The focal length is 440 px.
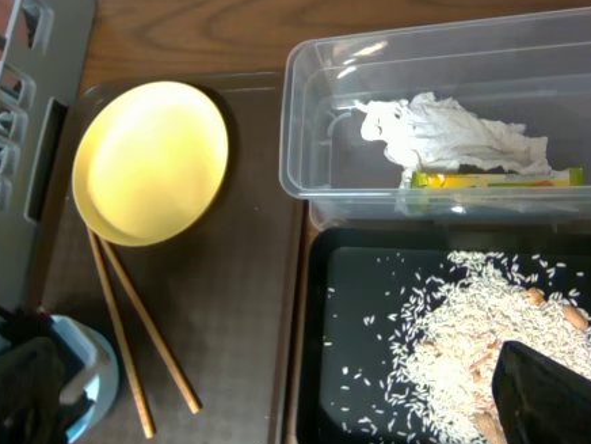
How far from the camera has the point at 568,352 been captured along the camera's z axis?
1.129 feet

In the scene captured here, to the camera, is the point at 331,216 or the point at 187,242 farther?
the point at 187,242

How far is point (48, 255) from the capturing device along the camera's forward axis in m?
0.476

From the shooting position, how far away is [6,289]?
1.446 ft

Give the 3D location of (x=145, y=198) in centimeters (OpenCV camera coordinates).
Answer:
(-16.2, -2.5, 46.5)

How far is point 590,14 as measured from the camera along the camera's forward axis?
0.321m

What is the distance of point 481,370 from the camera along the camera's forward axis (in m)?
0.352

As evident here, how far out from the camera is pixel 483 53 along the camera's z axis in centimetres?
36.1

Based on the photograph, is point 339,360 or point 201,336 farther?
point 201,336

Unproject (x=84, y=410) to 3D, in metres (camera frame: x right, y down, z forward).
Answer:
(-0.174, 0.155, 0.353)

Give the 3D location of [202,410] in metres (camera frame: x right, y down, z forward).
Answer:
(-0.085, 0.171, 0.395)

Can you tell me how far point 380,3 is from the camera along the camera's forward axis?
1.522 feet

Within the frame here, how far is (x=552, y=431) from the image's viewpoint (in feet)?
0.245

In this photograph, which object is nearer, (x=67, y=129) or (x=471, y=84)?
(x=471, y=84)

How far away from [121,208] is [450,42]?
357 millimetres

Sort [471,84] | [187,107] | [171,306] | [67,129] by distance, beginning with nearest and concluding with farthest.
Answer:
[471,84] → [171,306] → [187,107] → [67,129]

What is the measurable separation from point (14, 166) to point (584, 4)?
587mm

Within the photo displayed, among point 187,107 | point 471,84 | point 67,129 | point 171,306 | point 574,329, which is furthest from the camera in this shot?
point 67,129

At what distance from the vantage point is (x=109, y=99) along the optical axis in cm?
51.0

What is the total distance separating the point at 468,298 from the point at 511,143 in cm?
13.2

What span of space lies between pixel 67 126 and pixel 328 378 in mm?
413

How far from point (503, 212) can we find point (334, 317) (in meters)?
0.162

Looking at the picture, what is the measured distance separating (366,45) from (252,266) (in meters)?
0.218
